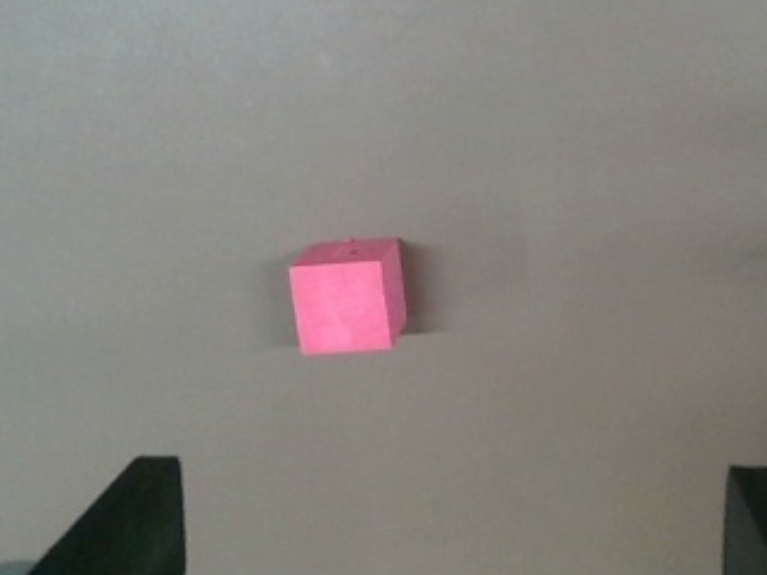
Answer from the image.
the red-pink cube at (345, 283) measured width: 7.0 cm
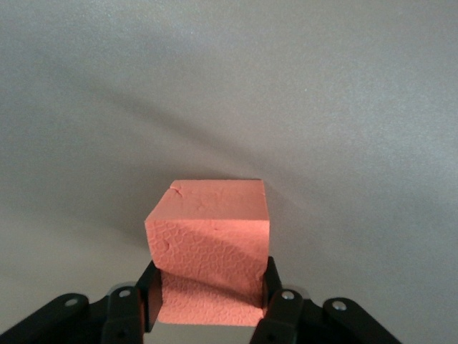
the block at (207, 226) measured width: 5.7 cm
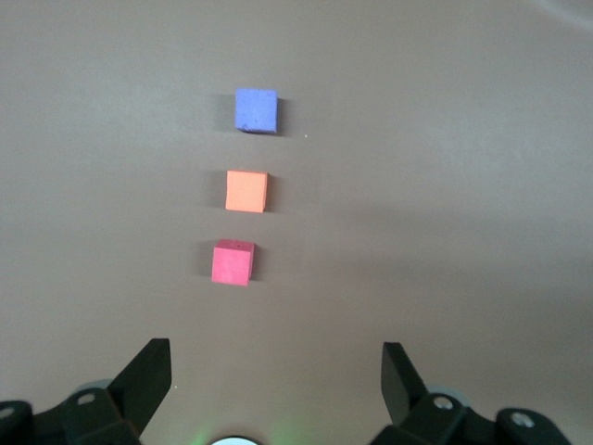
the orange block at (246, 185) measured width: 6.0 cm
